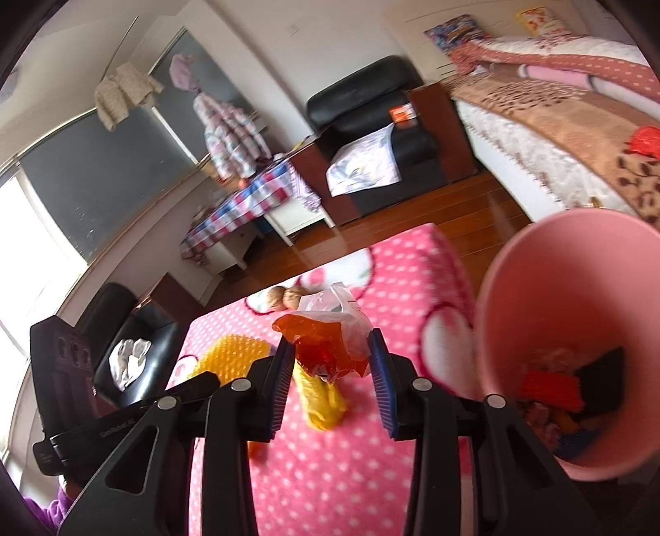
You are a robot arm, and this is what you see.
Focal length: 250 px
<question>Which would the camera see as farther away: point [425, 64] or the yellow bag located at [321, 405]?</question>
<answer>Point [425, 64].</answer>
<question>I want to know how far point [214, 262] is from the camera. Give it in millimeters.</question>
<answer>2061 mm.</answer>
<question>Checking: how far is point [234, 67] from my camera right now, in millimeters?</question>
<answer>1391 mm.</answer>
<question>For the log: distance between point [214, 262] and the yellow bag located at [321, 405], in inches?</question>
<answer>83.8 in.</answer>
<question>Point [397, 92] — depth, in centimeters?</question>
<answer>128.8 cm.</answer>
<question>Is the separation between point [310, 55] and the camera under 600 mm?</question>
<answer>No.</answer>
